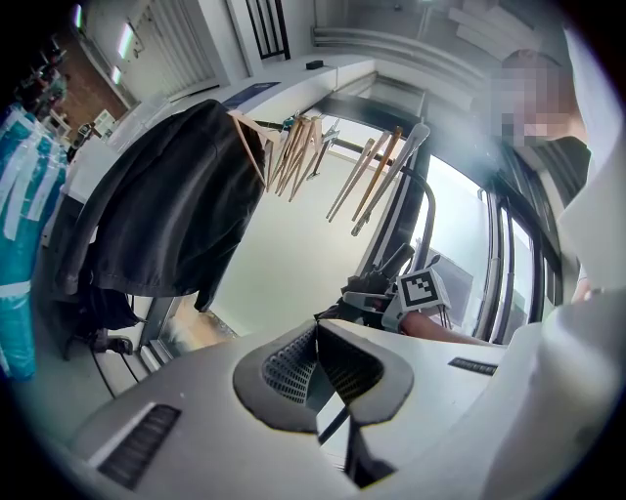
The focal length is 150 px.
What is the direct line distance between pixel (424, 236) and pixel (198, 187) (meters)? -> 0.682 m
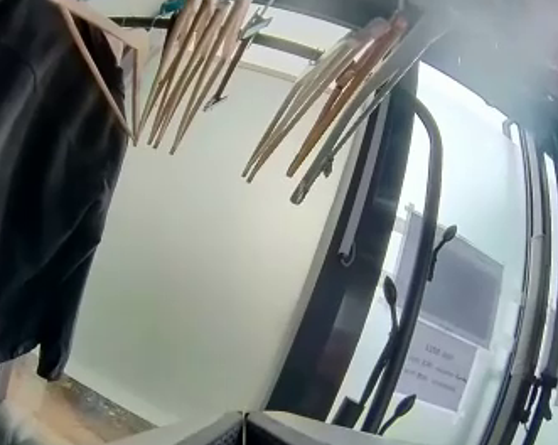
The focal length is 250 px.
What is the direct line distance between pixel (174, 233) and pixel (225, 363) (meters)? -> 0.371 m
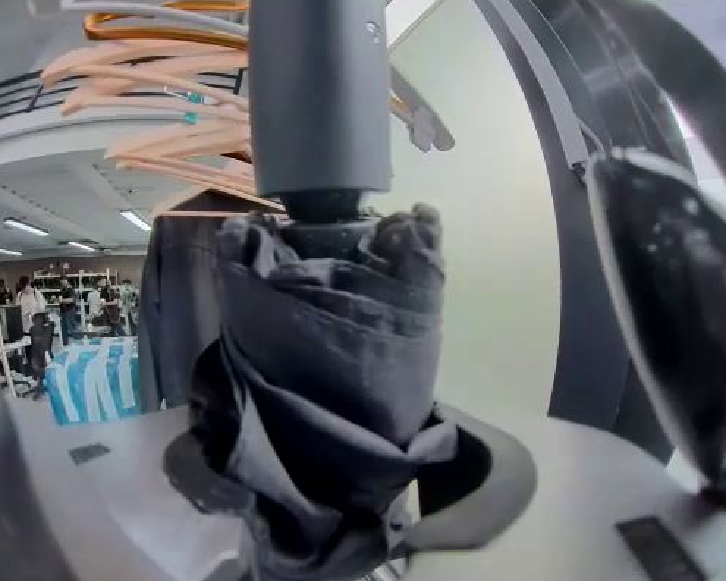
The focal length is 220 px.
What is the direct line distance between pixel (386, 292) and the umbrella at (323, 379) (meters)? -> 0.036 m
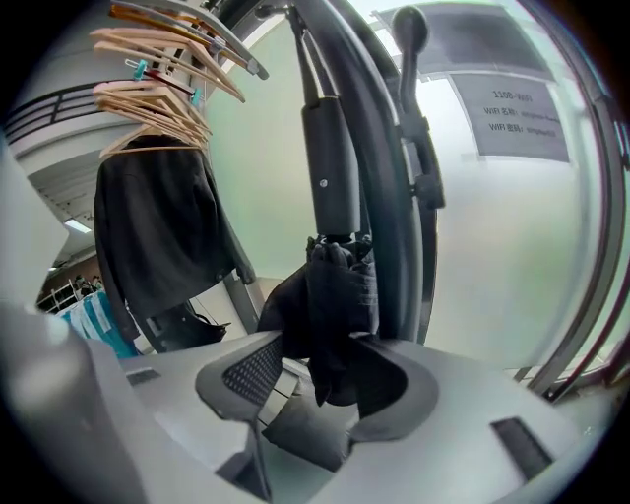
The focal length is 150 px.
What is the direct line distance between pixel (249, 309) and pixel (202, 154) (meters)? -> 0.965 m
